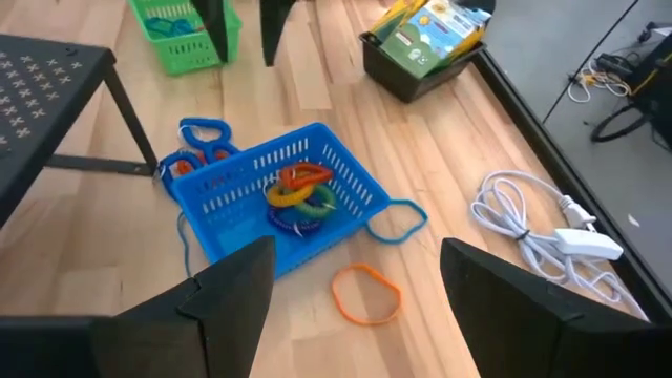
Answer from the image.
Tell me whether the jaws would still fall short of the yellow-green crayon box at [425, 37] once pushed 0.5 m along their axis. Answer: No
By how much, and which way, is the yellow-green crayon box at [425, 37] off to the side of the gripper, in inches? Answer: 4.1 in to the right
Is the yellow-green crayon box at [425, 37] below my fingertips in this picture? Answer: No
